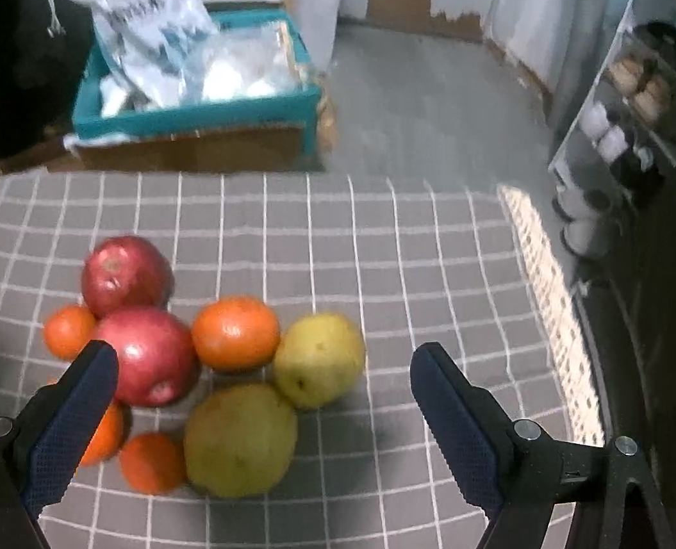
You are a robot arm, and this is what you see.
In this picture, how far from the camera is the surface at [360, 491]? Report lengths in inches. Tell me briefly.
Along the camera's viewing axis, the surface at [360, 491] is 10.1 in out.
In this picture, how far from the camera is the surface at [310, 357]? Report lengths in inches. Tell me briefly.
Along the camera's viewing axis, the surface at [310, 357] is 9.7 in out.
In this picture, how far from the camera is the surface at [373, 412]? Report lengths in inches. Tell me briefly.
Along the camera's viewing axis, the surface at [373, 412] is 11.4 in out.
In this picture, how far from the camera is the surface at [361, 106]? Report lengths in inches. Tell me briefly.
Along the camera's viewing axis, the surface at [361, 106] is 43.0 in out.
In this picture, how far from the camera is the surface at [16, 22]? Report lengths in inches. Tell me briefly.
Along the camera's viewing axis, the surface at [16, 22] is 15.4 in out.
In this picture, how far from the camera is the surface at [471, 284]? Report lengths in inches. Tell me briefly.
Along the camera's viewing axis, the surface at [471, 284] is 13.9 in out.
